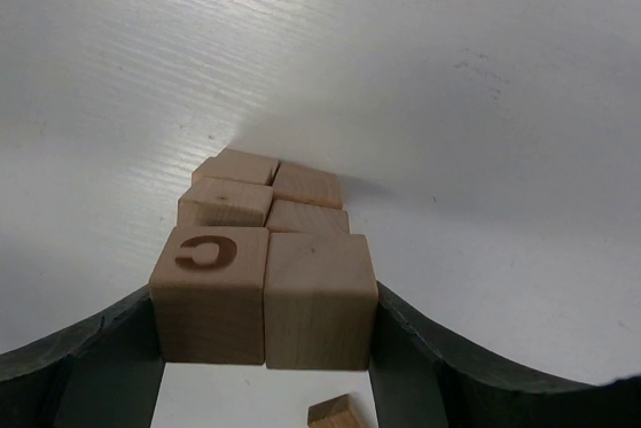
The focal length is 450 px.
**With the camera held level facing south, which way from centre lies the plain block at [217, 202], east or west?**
east

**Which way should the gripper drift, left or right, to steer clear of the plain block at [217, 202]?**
right

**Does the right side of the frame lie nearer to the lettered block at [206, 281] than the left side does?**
no

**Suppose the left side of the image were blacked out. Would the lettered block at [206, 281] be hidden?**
yes

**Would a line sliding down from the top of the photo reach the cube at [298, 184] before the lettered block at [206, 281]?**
yes

